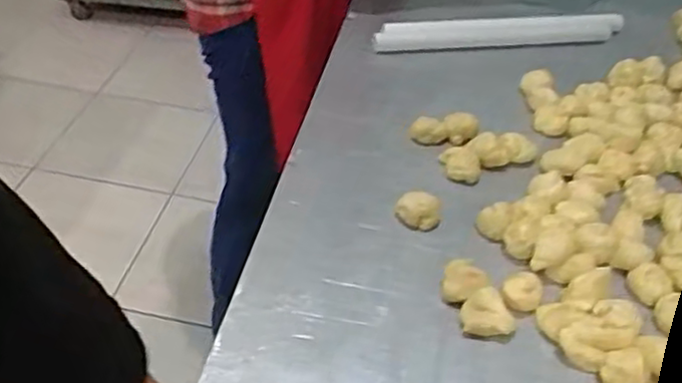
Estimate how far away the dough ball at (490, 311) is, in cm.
47.8
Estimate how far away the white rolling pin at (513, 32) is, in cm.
78.1
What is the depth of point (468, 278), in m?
0.48
